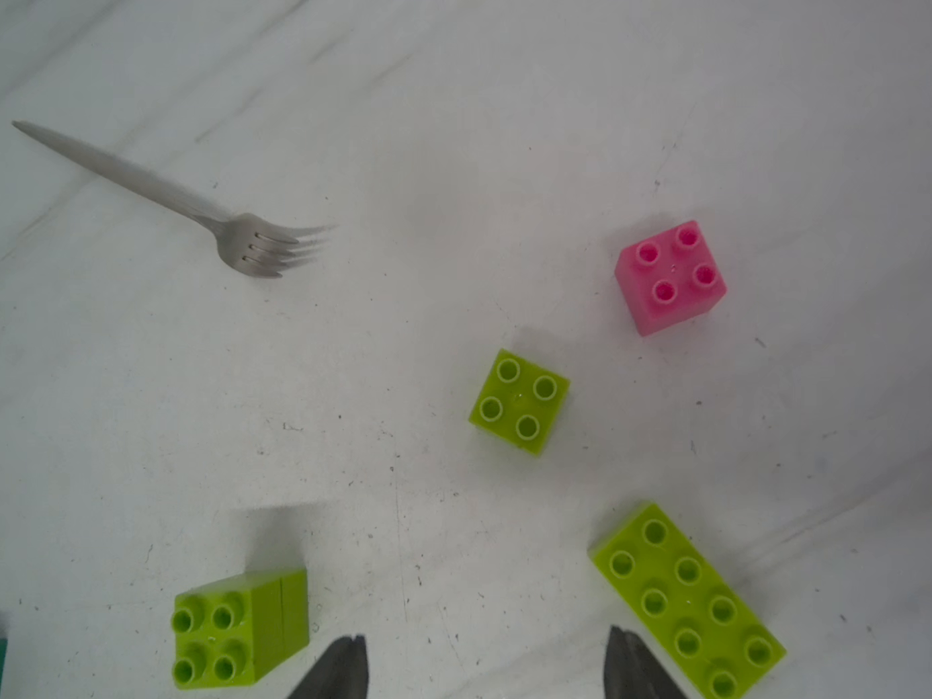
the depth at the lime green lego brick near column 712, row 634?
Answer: 16.1 cm
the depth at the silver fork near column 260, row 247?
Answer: 23.4 cm
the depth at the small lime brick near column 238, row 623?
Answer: 16.3 cm
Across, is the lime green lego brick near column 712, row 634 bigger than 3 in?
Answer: no
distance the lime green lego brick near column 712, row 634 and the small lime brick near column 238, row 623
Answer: 17.0 cm
